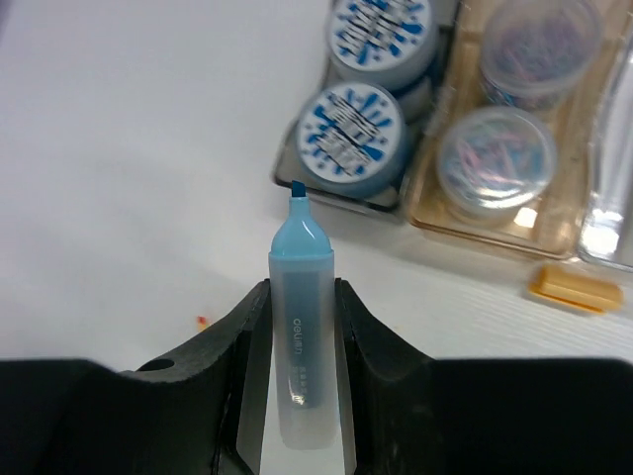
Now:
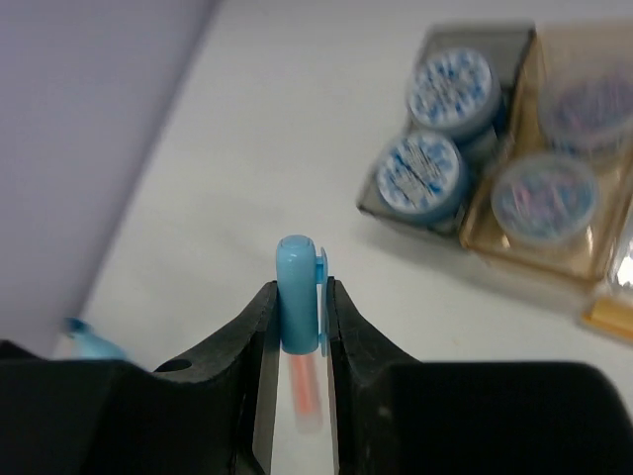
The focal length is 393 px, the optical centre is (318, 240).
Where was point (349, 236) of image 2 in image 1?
[259, 211]
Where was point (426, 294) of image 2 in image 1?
[357, 274]
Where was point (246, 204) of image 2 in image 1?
[121, 177]
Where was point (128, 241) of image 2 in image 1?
out of view
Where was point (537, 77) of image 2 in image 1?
[478, 15]
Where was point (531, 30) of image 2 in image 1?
out of view
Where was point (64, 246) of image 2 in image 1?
out of view
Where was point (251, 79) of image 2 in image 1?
[111, 12]
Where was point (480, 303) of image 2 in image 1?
[417, 280]
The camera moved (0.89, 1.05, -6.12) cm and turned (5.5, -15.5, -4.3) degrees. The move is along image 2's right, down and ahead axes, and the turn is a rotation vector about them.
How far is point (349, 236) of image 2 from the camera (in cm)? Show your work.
Same point in image 1: (259, 211)
Lens distortion: small
With the camera's turn undone = (259, 211) rotated by (-5.5, 15.5, 4.3) degrees = (367, 249)
Parallax in x = 367 - 349 = 18 px
Pixels from centre = 367 - 318 = 49 px
Depth = (focal length * move right - pixels from centre * move ahead) / parallax = (393 * 0.89 - 49 * (-6.12)) / 18 = (349.77 - (-299.88)) / 18 = 649.65 / 18 = 36.1 cm
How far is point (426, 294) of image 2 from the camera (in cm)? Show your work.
Same point in image 1: (357, 274)
Lens distortion: small
With the camera's turn undone = (357, 274) rotated by (-5.5, 15.5, 4.3) degrees = (467, 324)
Parallax in x = 467 - 426 = 41 px
Pixels from centre = 467 - 318 = 149 px
Depth = (focal length * move right - pixels from centre * move ahead) / parallax = (393 * 0.89 - 149 * (-6.12)) / 41 = (349.77 - (-911.88)) / 41 = 1261.65 / 41 = 30.8 cm
